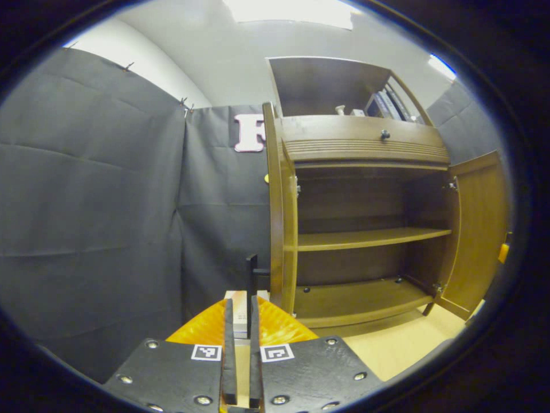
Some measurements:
1. How far does the camera sit from the spot at pixel (126,241)? Use cm. Digits only.
28.0
2. With the spot at pixel (297,141) as zero, what's the depth of the spot at pixel (255,95)? Use cm. Digits only.
87.2
3. Which is nearest the camera out of the spot at pixel (191,202) and the spot at pixel (178,269)?
spot at pixel (178,269)
